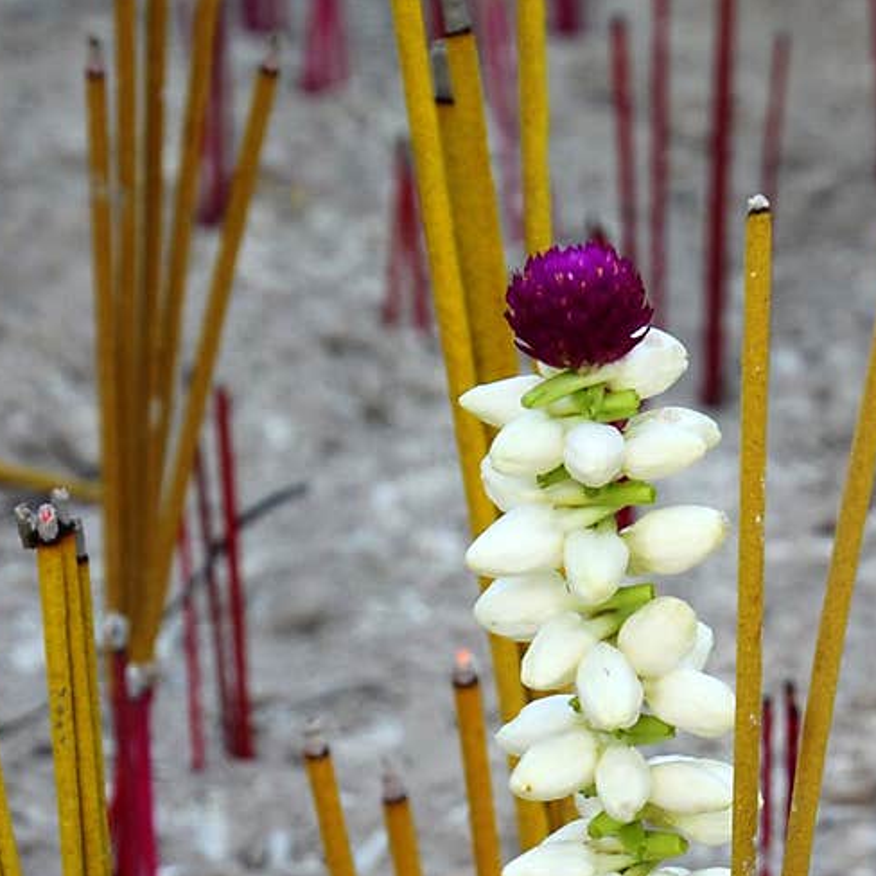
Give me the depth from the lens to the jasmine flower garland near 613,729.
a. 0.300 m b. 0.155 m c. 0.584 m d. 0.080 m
c
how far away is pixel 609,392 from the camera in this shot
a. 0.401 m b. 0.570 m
b
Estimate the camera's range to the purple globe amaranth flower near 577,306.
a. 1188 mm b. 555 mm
b
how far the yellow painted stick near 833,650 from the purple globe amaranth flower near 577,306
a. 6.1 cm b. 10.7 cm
a
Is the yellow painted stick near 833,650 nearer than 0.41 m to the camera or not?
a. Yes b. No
b
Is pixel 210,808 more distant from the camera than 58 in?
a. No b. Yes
a
